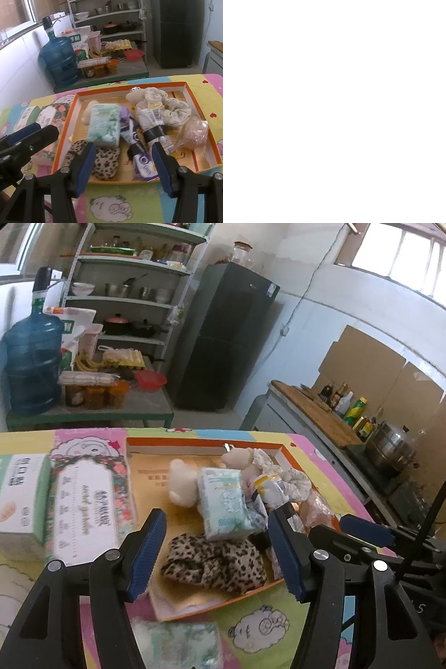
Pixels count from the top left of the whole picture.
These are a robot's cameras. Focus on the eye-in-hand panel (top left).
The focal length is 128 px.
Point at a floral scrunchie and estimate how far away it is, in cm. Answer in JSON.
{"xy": [176, 111], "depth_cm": 23.4}
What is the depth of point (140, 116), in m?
0.233
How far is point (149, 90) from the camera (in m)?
0.269
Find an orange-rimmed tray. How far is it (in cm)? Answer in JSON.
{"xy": [128, 88], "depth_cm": 32.6}
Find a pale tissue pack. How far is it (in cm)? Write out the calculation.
Pixel: (105, 125)
Opposite edges: (89, 123), (120, 125)
Size in the image = √((120 - 89)² + (125 - 123)²) = 31 px
Physical size ≈ 5.5 cm
Distance = focal length · physical size / size in the image = 128 · 5.5 / 31 = 22.7 cm
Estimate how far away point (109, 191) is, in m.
0.189
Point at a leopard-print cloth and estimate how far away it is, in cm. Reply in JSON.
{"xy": [105, 163], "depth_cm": 19.1}
